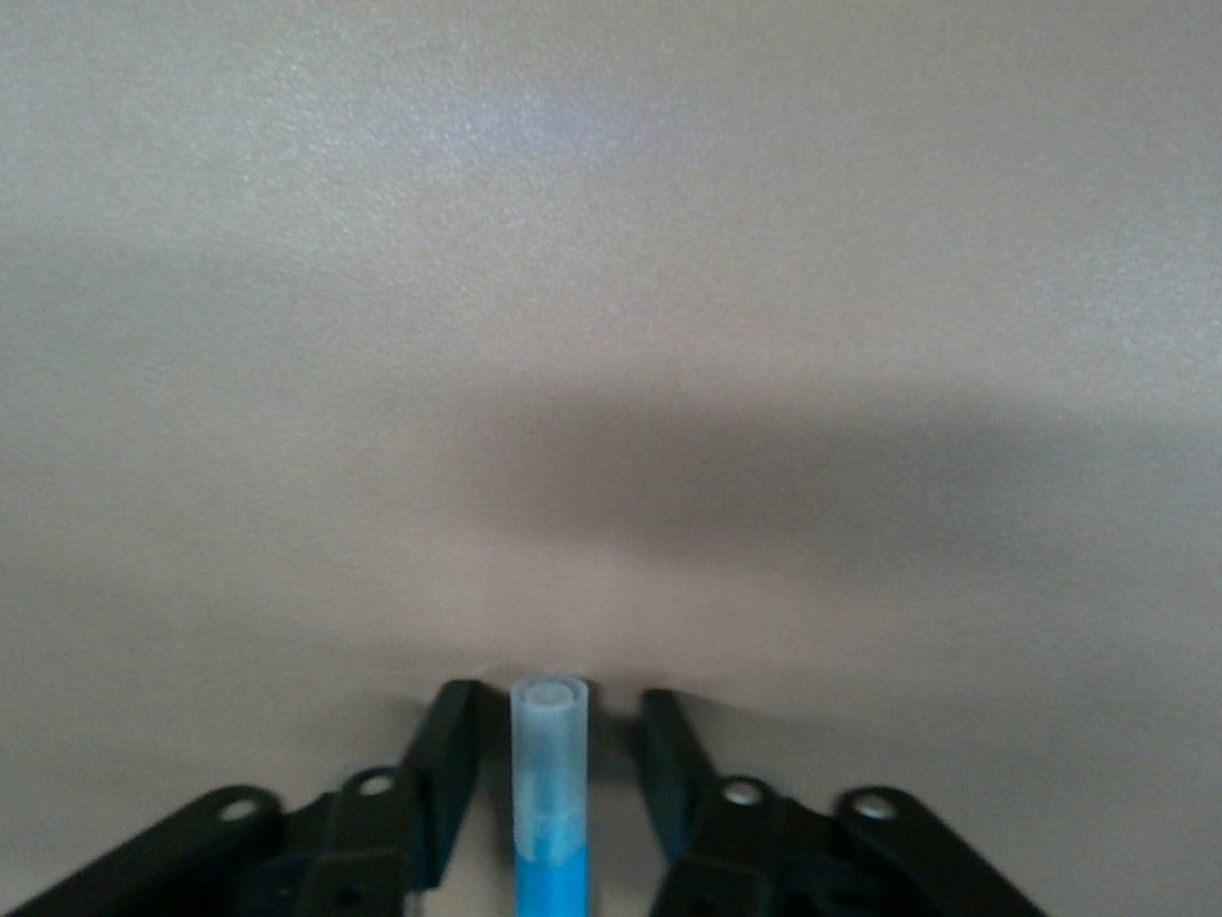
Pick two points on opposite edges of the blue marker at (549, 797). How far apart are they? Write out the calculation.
Real size ≈ 1.5 cm
Opposite edges: (512, 797), (587, 797)
Size in pixels = 587 - 512 = 75 px
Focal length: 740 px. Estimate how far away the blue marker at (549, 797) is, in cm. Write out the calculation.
Distance = focal length * real size / size in pixels = 740 * 1.5 / 75 = 14.8 cm
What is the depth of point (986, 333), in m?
0.135
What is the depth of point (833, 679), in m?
0.149
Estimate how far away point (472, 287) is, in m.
0.139
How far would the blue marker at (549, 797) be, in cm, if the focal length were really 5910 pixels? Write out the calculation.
Distance = focal length * real size / size in pixels = 5910 * 1.5 / 75 = 118.2 cm
